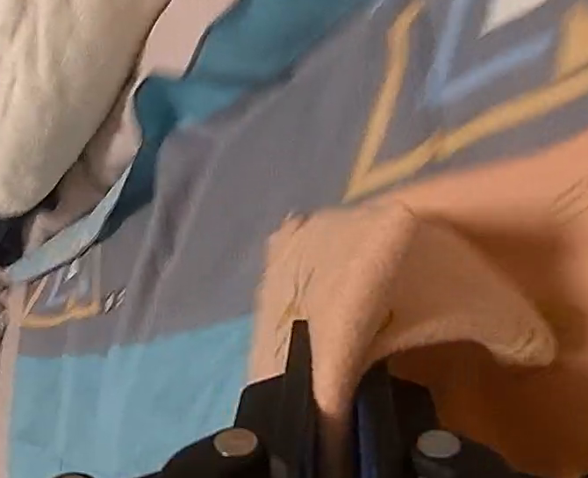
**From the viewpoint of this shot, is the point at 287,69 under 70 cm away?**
yep

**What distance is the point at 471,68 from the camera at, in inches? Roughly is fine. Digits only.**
9

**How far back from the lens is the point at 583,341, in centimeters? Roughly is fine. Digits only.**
14

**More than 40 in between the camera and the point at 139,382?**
nope

